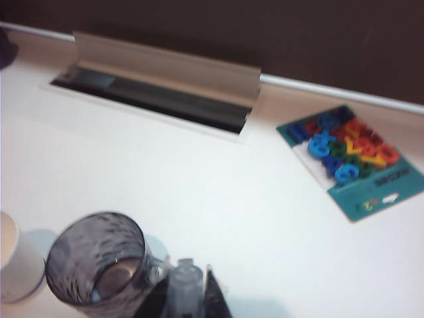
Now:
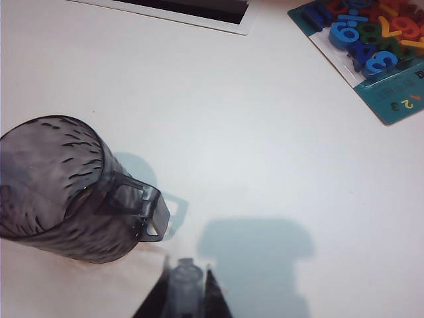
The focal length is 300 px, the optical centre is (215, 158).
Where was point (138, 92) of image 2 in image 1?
[158, 184]
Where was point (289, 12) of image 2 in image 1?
[277, 128]
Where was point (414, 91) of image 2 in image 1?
[373, 195]
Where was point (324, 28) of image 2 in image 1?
[303, 143]
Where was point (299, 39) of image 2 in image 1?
[284, 149]
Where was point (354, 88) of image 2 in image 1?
[326, 191]
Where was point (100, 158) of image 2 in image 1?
[133, 241]
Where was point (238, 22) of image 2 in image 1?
[238, 133]
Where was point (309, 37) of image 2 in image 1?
[292, 148]
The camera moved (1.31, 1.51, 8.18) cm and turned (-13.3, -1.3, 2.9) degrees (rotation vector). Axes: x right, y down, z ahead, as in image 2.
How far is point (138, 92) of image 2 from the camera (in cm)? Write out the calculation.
Match in image 1: (158, 184)
Lens distortion: small
With the camera's turn undone = (158, 184) rotated by (13.3, 1.3, -2.9) degrees = (164, 117)
Shift in x = 164 - 138 = 26 px
Pixels from centre = 164 - 215 = -51 px
Depth = (focal length · move right - pixels from centre · move ahead) / shift = (300 · 1.31 - (-51) · 8.18) / 26 = (393 - (-417.18)) / 26 = 810.18 / 26 = 31.2 cm
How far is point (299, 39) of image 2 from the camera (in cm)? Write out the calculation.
Match in image 1: (284, 149)
Lens distortion: small
With the camera's turn undone = (284, 149) rotated by (13.3, 1.3, -2.9) degrees = (292, 73)
Shift in y = 73 - 39 = 34 px
Pixels from centre = 73 - 158 = -85 px
Depth = (focal length · move down - pixels from centre · move ahead) / shift = (300 · 1.51 - (-85) · 8.18) / 34 = (453 - (-695.3)) / 34 = 1148.3 / 34 = 33.8 cm
